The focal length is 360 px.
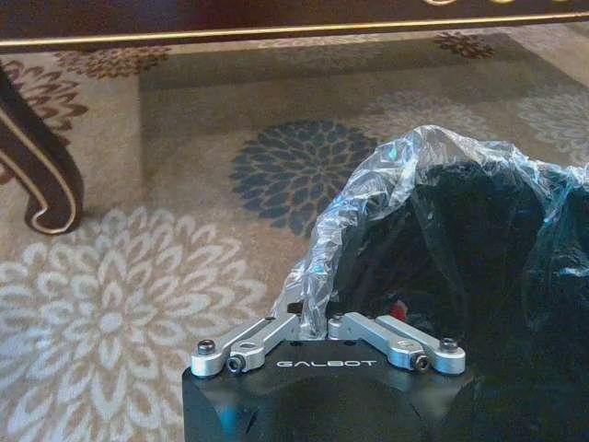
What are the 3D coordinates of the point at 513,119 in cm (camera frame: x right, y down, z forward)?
(58.6, -28.6, 96.9)

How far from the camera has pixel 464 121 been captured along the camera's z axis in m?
0.946

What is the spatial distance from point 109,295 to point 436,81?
3.379ft

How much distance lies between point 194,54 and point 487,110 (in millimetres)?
860

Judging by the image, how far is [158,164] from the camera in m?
0.758

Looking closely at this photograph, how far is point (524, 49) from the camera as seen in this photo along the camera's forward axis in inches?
50.30

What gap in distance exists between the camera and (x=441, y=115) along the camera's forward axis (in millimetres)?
955

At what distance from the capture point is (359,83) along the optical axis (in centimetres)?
103.7

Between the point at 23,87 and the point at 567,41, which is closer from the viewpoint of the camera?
the point at 23,87

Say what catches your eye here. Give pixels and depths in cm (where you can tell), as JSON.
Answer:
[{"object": "liner", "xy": [307, 293]}, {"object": "clear bag", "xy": [387, 183]}, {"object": "curved table leg", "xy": [38, 166], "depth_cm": 52.2}]

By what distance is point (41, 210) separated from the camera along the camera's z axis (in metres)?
0.580

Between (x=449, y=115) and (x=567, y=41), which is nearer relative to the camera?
(x=449, y=115)

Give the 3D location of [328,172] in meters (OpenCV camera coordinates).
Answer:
(0.070, -0.113, 0.777)

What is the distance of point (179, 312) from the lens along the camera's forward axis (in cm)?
54.7

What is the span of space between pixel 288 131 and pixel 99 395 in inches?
25.30

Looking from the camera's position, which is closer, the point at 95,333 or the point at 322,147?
the point at 95,333

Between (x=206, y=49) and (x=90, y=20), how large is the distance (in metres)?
0.786

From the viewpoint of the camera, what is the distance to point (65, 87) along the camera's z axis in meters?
0.920
